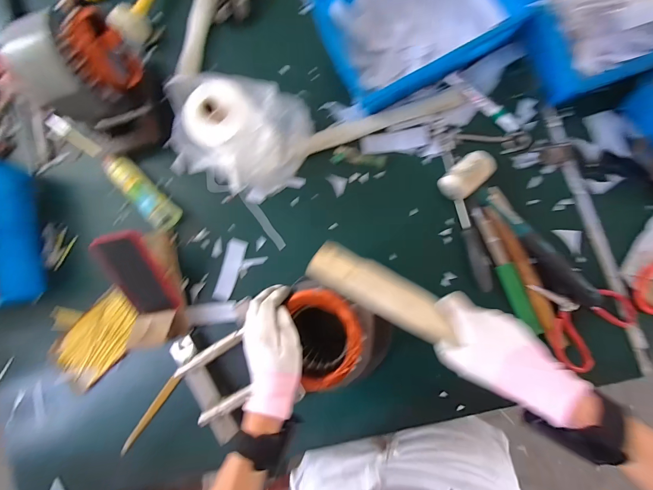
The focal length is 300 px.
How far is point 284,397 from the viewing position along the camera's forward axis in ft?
1.186

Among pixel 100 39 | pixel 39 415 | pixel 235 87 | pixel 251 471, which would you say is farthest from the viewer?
pixel 39 415

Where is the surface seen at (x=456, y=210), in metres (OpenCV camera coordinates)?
(0.217, -0.058, 0.502)

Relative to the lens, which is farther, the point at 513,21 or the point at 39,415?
the point at 39,415

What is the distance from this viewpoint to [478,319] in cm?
33.9

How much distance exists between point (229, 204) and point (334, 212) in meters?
0.204

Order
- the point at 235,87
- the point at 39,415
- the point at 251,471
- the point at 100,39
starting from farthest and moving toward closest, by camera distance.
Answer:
the point at 39,415, the point at 100,39, the point at 235,87, the point at 251,471

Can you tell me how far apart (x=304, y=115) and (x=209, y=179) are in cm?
23.0

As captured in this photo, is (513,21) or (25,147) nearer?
(513,21)

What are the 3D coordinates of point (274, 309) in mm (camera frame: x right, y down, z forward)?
(-65, 82, 381)

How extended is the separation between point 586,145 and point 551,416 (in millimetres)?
426

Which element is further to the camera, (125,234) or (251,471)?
(125,234)

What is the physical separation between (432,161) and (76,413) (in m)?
0.843

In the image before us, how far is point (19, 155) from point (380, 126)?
75.2cm

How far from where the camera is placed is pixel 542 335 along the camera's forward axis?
1.552 feet

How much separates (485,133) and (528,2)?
0.173 m

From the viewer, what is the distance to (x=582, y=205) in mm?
477

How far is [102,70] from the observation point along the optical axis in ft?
1.536

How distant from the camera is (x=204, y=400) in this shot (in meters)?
0.535

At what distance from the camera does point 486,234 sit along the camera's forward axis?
49.8 centimetres

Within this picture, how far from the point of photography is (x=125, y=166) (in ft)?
1.891

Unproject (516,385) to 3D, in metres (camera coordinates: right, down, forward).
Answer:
(0.193, 0.143, 0.305)

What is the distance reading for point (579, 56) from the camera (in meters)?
0.409
